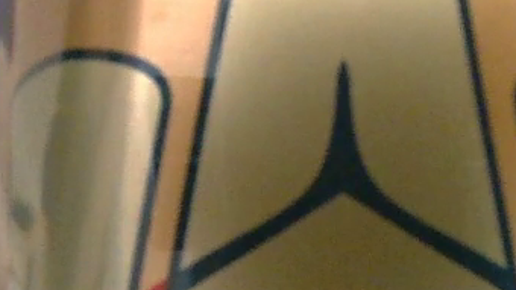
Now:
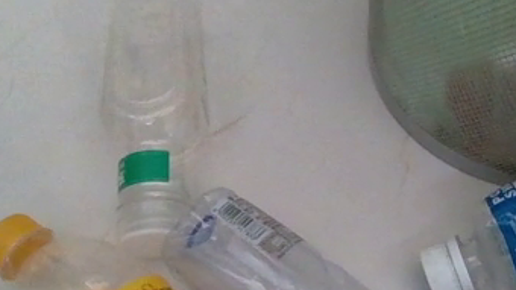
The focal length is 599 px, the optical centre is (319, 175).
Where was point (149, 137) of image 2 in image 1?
out of view
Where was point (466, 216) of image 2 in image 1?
out of view
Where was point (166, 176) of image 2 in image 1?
out of view
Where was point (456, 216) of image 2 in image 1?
out of view
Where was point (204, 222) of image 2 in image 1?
out of view
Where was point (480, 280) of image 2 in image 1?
out of view
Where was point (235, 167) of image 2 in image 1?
out of view
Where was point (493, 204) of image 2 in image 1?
out of view
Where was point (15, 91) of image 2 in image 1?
out of view
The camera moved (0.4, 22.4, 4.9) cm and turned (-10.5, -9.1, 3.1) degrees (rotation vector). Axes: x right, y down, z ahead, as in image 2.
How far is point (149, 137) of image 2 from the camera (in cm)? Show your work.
In image 1: out of view, so can't triangulate
Estimated depth ≈ 32.1 cm
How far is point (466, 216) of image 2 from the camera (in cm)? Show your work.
In image 1: out of view, so can't triangulate
Estimated depth ≈ 35.1 cm
